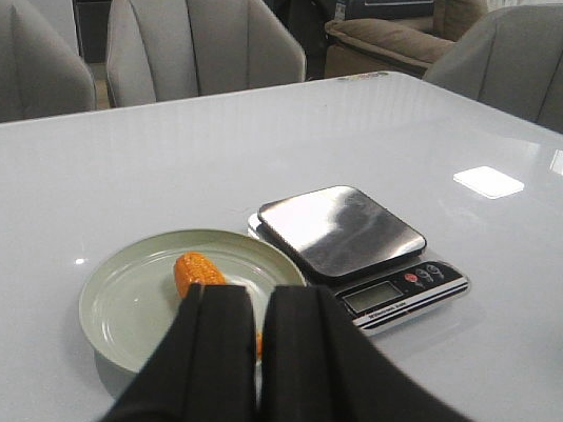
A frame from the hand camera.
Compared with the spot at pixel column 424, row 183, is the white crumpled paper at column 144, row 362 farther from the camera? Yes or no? Not in frame
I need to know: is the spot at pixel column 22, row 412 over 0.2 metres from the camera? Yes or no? Yes
